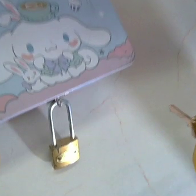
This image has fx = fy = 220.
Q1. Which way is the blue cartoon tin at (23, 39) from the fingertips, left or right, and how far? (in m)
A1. From here, 0.059 meters to the left.

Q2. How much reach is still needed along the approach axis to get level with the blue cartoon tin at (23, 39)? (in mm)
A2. The blue cartoon tin at (23, 39): 108 millimeters.

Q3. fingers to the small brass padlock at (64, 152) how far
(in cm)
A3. Around 14.4 centimeters, I'd say.

